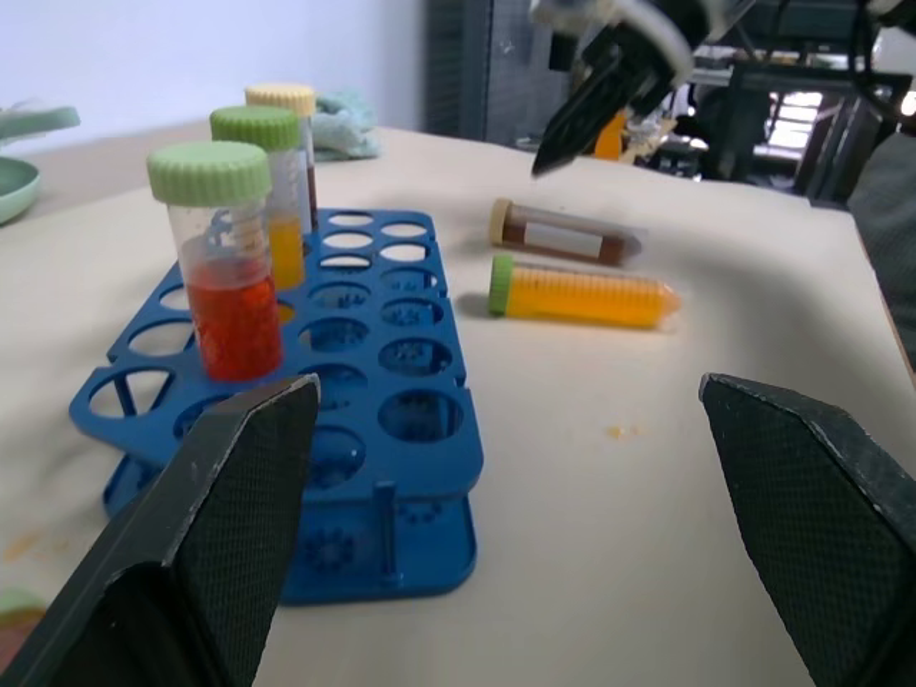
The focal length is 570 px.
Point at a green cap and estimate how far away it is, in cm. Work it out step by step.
Position in the image: (192, 175)
Endpoints: (149, 174), (269, 174)
Size in the image = 269 - 149 = 120 px
Physical size ≈ 3.3 cm
Depth = focal length · physical size / size in the image = 570 · 3.3 / 120 = 15.7 cm
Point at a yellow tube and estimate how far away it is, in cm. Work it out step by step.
Position in the image: (530, 292)
Endpoints: (491, 283), (671, 313)
Size in the image = √((671 - 491)² + (313 - 283)²) = 182 px
Physical size ≈ 10.8 cm
Depth = focal length · physical size / size in the image = 570 · 10.8 / 182 = 33.8 cm
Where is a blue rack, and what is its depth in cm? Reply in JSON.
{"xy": [387, 528], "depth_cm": 16.6}
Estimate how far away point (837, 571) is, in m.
0.067
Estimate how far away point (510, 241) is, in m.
0.429
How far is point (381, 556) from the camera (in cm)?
17.4
